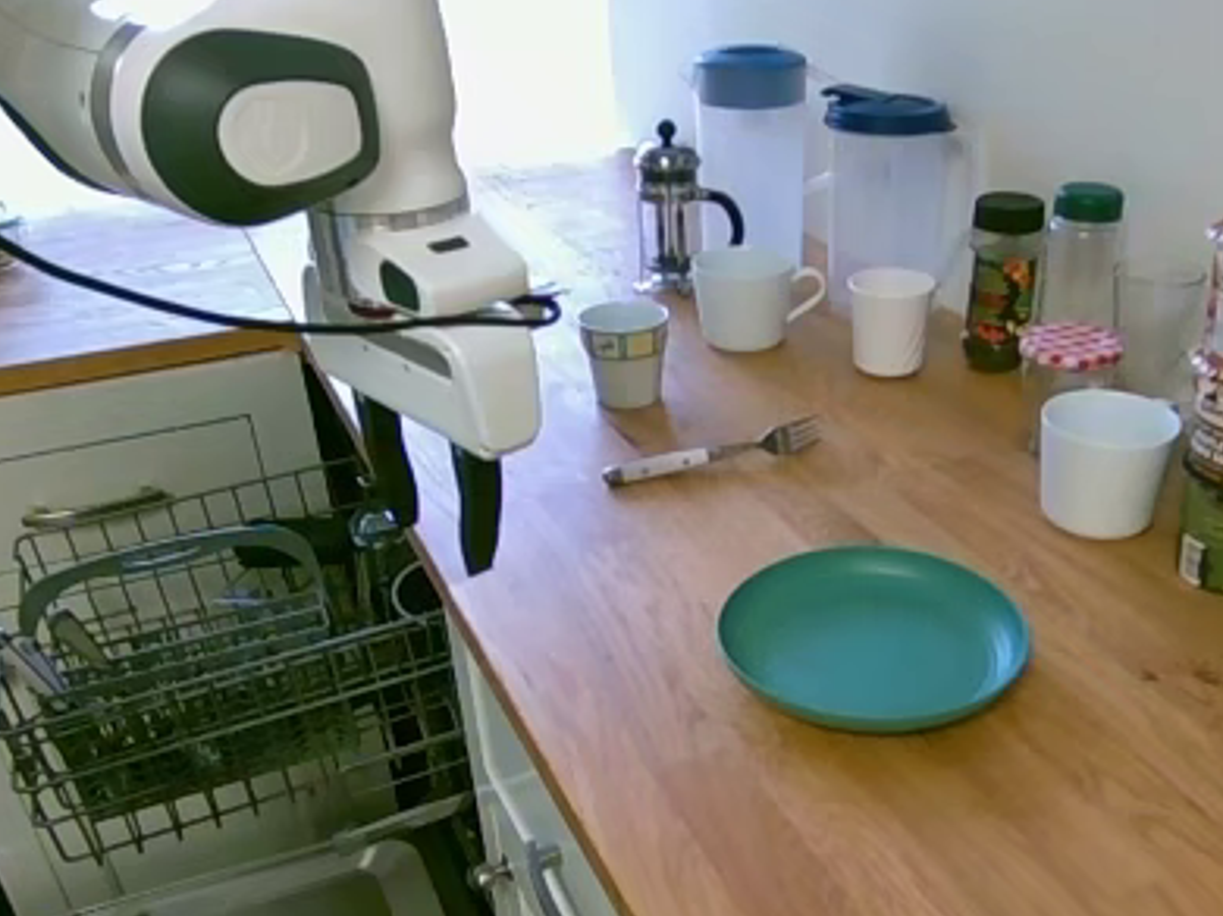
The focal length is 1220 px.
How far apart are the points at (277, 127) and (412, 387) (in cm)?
16.9
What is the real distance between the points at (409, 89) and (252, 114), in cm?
9.1
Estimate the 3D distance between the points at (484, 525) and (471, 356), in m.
0.129
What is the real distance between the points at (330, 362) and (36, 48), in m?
0.225
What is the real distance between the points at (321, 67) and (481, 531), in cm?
26.9
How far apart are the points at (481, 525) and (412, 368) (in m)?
0.101
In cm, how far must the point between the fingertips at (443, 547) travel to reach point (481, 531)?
6.2
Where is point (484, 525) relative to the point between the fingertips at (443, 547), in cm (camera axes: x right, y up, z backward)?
3.8, 1.1, 5.1
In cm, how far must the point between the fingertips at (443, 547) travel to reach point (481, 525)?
6.5
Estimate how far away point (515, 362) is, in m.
0.651
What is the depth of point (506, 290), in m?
0.641
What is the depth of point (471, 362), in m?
0.634
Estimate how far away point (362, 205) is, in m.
0.627
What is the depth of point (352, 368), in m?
0.738
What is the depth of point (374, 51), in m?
0.591
